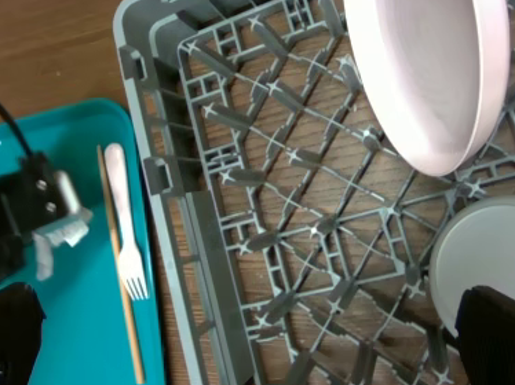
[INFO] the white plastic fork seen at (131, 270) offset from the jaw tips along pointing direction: 275 millimetres
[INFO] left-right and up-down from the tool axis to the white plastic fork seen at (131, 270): left: 116 millimetres; down: 222 millimetres
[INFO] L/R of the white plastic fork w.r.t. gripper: left
